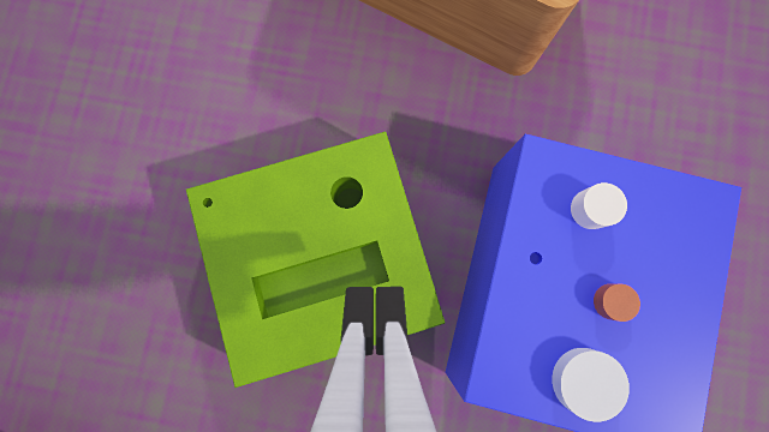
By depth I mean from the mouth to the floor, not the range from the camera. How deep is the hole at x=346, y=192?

1 inch

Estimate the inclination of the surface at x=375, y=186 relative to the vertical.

90 degrees

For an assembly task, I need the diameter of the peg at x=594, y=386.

1 inch

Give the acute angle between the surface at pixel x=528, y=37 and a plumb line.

0 degrees

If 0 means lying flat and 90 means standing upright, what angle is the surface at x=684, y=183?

0 degrees

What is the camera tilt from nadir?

8 degrees

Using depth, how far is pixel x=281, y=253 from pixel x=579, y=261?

5 inches

